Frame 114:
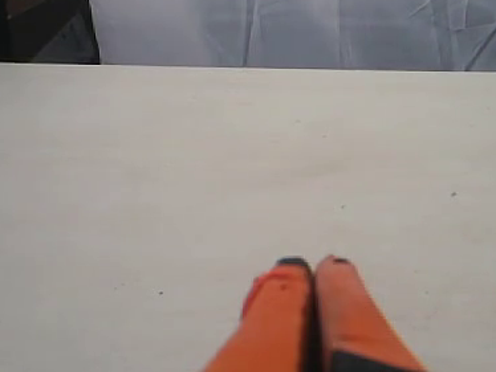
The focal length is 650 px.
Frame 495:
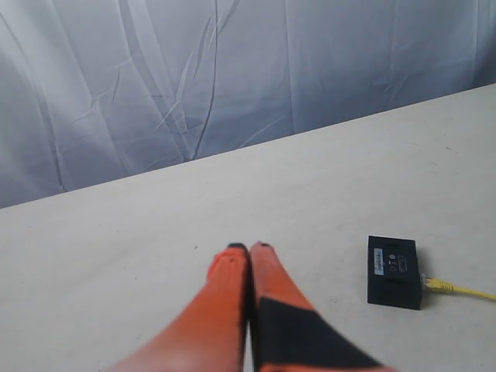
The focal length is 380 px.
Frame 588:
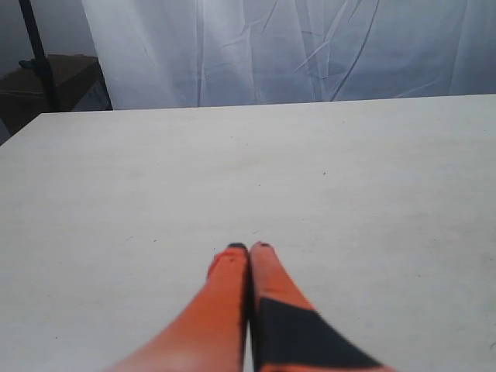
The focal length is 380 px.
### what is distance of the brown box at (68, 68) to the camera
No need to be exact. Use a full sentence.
The range from the camera to the brown box at (68, 68) is 0.93 m.

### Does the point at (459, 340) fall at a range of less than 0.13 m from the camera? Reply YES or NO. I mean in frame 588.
NO

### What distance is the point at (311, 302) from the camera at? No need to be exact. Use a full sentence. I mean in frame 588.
The depth of the point at (311, 302) is 0.32 m.

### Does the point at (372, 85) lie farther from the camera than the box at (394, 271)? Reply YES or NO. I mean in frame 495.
YES

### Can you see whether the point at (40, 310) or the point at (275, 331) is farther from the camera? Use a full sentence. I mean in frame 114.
Of the point at (40, 310) and the point at (275, 331), the more distant from the viewpoint is the point at (40, 310).

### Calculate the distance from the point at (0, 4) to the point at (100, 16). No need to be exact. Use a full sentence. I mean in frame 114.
Taking depth into account, the point at (0, 4) and the point at (100, 16) are 0.13 m apart.

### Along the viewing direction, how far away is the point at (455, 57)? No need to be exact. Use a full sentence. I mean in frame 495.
Measured from the camera, the point at (455, 57) is 0.92 m away.

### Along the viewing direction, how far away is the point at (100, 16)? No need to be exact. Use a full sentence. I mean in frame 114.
The depth of the point at (100, 16) is 0.82 m.

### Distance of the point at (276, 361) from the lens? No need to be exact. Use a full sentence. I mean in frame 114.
The photo places the point at (276, 361) at a depth of 0.08 m.

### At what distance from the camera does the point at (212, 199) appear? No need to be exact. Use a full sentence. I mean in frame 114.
Relative to the camera, the point at (212, 199) sits at a depth of 0.49 m.

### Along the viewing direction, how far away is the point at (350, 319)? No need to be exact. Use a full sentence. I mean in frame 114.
The z-distance from the camera to the point at (350, 319) is 0.09 m.

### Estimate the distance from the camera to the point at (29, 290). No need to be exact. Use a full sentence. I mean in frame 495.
The point at (29, 290) has a depth from the camera of 0.48 m.

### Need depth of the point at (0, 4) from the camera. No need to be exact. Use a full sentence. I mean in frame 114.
The point at (0, 4) appears at a camera distance of 0.84 m.

